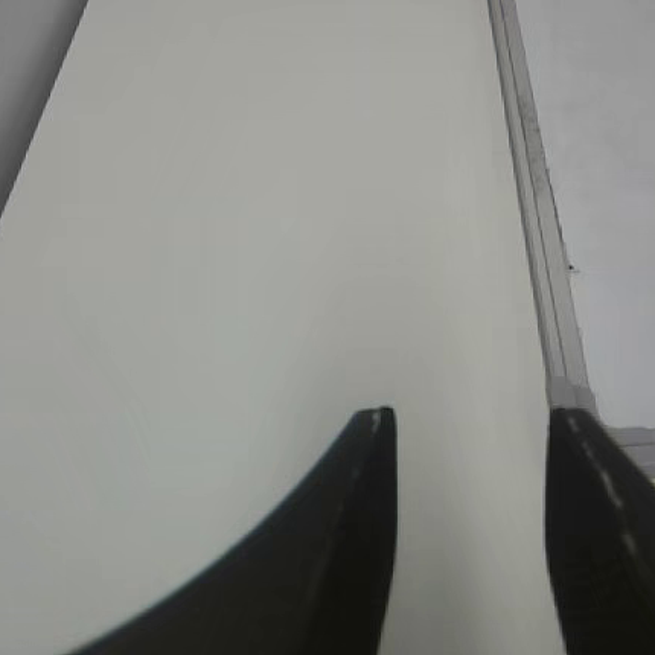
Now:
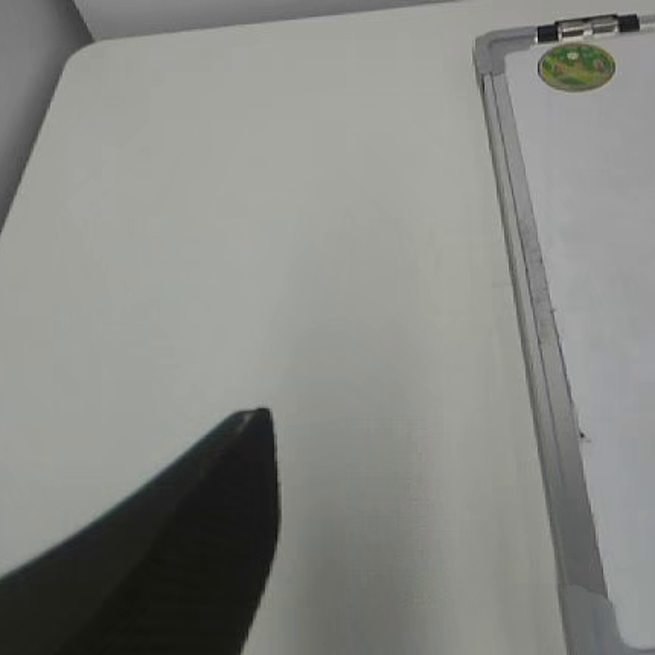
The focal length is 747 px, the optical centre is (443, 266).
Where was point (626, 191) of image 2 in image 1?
[619, 72]
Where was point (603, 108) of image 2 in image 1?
[600, 4]
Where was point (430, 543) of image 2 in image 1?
[433, 352]
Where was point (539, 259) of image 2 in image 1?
[537, 129]
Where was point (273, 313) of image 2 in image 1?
[292, 174]
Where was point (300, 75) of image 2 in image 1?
out of view
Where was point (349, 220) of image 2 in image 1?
[362, 99]
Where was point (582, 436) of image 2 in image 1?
[571, 268]
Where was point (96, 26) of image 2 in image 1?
out of view
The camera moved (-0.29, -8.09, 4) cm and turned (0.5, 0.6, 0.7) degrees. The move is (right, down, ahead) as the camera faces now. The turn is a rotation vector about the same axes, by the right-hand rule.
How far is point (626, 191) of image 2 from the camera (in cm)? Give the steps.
Same point in image 1: (619, 72)
Lens distortion: small
Corrected for the turn = (619, 72) rotated by (-0.5, -0.6, -0.7) degrees = (608, 77)
Parallax in y = 77 − 191 = -114 px
Pixels from centre = 77 − 266 = -189 px
Depth = (focal length × move down − pixels from centre × move ahead) / parallax = (747 × (-8.09) − (-189) × 4) / (-114) = (-6043.23 − (-756)) / (-114) = -5287.23 / (-114) = 46.4 cm
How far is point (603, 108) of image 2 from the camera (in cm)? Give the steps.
Same point in image 1: (600, 4)
Lens distortion: small
Corrected for the turn = (600, 4) rotated by (-0.5, -0.6, -0.7) degrees = (588, 10)
Parallax in y = 10 − 108 = -98 px
Pixels from centre = 10 − 266 = -256 px
Depth = (focal length × move down − pixels from centre × move ahead) / parallax = (747 × (-8.09) − (-256) × 4) / (-98) = (-6043.23 − (-1024)) / (-98) = -5019.23 / (-98) = 51.2 cm
